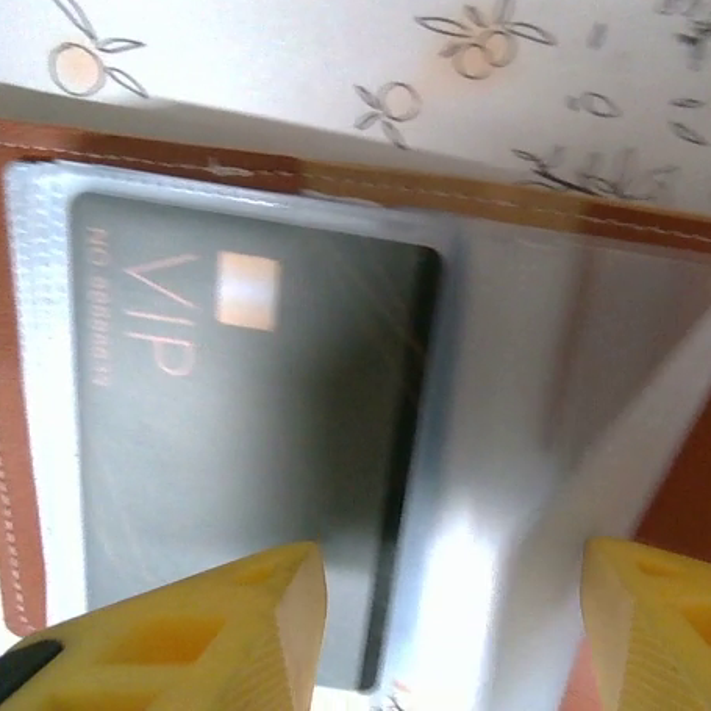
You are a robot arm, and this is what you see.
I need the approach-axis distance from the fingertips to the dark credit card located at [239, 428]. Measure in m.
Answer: 0.014
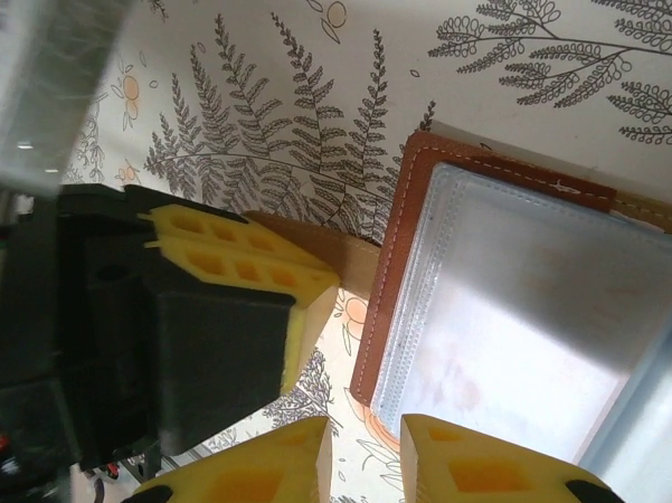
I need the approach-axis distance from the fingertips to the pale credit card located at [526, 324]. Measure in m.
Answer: 0.029
